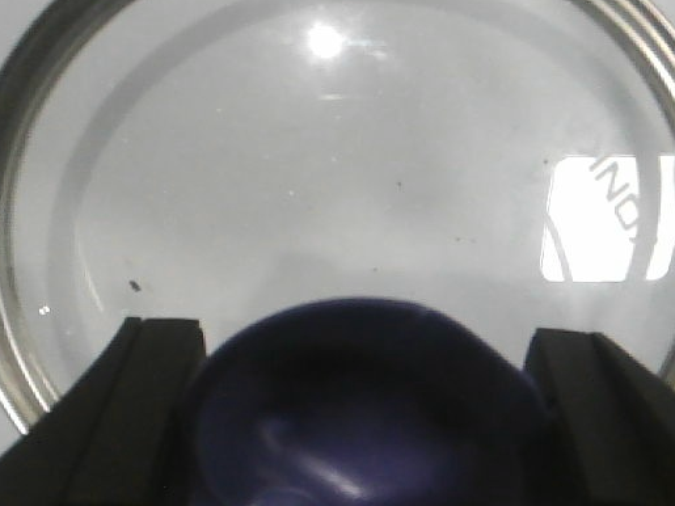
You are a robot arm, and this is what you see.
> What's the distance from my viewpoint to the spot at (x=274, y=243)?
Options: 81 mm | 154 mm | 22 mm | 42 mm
154 mm
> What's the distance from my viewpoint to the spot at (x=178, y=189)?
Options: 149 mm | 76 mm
149 mm
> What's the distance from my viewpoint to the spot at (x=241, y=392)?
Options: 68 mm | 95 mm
95 mm
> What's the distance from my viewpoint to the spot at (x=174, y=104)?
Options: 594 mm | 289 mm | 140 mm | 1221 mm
140 mm
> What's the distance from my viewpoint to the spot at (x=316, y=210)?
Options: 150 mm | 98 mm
150 mm
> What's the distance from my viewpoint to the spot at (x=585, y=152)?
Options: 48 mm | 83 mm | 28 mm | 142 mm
142 mm
